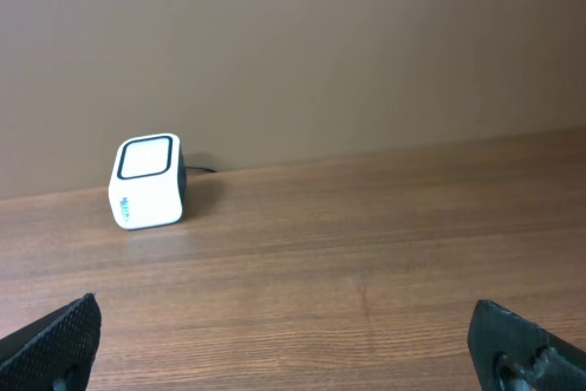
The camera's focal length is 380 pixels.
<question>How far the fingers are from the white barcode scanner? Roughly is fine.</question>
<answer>That's about 430 mm.</answer>
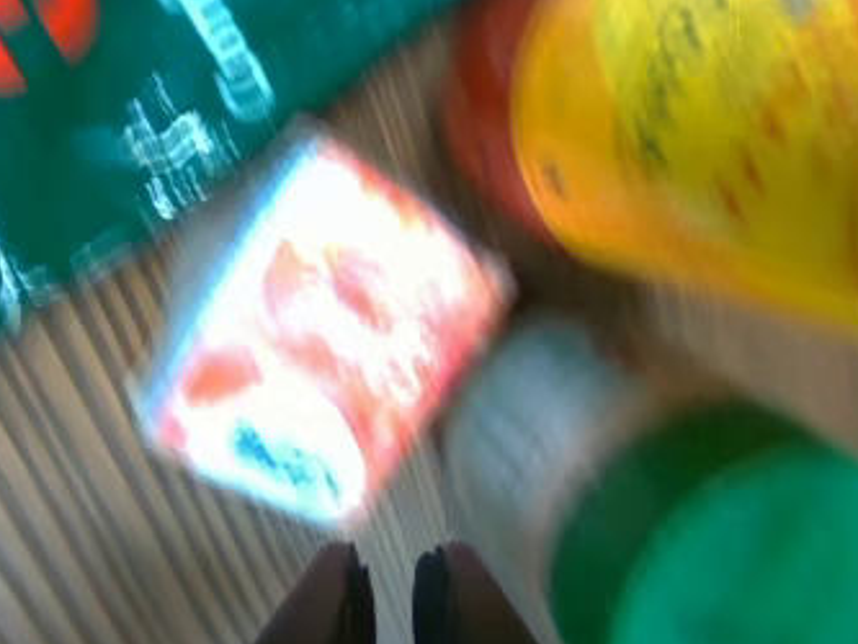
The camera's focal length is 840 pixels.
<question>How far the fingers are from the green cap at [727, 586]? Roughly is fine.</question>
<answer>That's about 81 mm.</answer>
